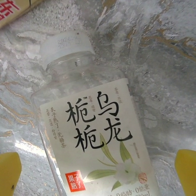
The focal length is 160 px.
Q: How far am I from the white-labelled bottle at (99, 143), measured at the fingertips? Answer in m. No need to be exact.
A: 0.01 meters
